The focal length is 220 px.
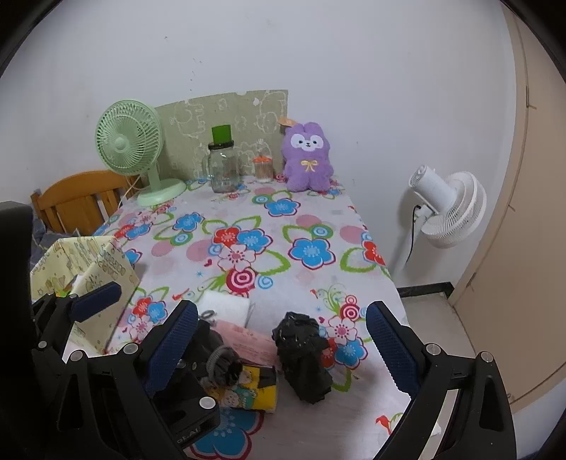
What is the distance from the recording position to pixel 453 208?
51.0cm

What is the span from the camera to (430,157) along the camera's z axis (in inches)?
24.87

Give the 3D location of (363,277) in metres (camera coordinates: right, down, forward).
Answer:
(0.128, 0.054, 0.321)

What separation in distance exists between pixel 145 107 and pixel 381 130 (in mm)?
695

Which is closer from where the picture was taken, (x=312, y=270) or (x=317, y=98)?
(x=312, y=270)

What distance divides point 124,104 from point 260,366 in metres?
0.607

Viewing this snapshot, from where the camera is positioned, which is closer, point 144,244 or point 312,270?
point 312,270

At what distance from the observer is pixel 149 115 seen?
38.9 cm

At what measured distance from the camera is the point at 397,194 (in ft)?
2.400

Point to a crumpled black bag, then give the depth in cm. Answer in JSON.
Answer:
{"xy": [304, 357], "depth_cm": 19.0}

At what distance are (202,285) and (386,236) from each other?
78.7 centimetres

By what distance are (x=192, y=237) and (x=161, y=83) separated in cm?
55.2

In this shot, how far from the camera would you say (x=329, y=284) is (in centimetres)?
31.3

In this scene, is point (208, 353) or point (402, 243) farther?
point (402, 243)

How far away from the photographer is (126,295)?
0.272 m

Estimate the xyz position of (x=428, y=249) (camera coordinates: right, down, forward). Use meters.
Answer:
(0.736, 0.037, 0.906)

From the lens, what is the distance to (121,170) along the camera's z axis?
45.7 centimetres

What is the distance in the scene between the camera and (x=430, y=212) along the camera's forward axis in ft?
1.941
